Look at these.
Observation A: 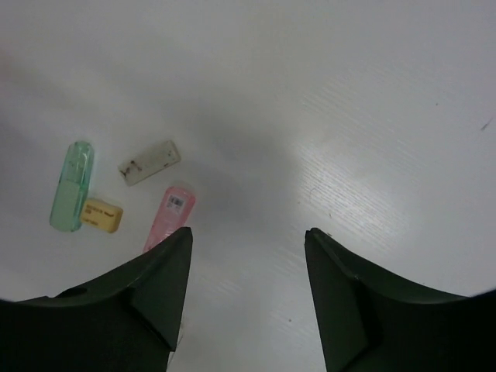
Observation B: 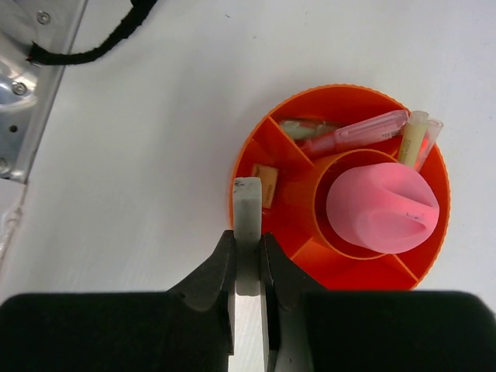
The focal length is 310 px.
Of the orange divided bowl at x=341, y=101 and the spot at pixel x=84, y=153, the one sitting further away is the spot at pixel x=84, y=153.
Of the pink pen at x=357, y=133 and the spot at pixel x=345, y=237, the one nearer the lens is the spot at pixel x=345, y=237.
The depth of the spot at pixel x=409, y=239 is 13.1 centimeters.
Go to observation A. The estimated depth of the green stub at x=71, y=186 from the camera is 27.6 centimeters.
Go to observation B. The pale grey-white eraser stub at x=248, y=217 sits 12.6 centimeters from the camera.
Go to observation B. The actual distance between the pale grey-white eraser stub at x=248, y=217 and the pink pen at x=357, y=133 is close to 11.2 centimeters.
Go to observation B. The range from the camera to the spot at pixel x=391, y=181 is 13.0 centimeters.
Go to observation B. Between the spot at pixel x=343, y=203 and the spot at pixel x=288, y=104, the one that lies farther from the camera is the spot at pixel x=288, y=104.
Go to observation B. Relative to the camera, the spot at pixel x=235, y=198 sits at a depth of 12.6 centimeters.
